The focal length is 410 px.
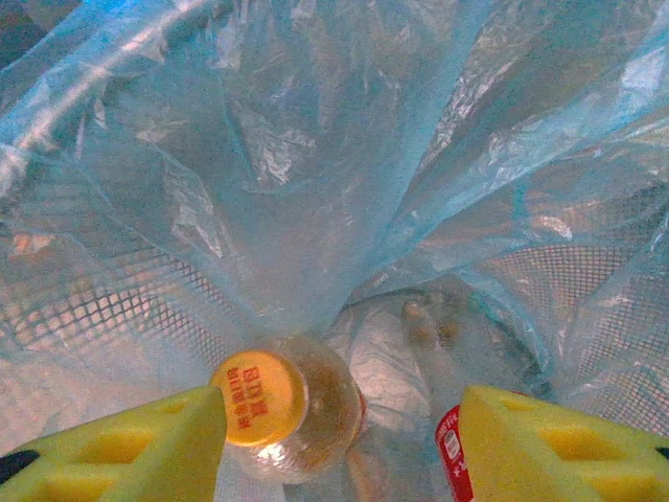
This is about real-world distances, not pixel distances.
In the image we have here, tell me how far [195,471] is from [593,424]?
2.83 inches

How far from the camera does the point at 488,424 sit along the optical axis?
0.256ft

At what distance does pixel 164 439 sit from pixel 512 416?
0.198 feet

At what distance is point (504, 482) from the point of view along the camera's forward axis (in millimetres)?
71

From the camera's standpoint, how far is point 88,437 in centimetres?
6.8

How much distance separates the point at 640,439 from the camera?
0.214 feet

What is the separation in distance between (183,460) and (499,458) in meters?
0.06

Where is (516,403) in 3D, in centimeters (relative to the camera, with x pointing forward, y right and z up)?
(8.0, 3.6, -2.9)

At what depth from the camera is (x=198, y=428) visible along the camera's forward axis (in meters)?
0.08

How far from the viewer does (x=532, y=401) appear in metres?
0.08

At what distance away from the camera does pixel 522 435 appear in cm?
6.7

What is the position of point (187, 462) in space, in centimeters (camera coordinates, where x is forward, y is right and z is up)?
(7.2, -2.6, -3.7)

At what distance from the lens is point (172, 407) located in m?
0.08

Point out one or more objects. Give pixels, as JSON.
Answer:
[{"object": "orange-capped bottle", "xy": [280, 413]}, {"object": "red-labelled bottle", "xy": [447, 445]}, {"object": "blue bag", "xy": [314, 157]}]
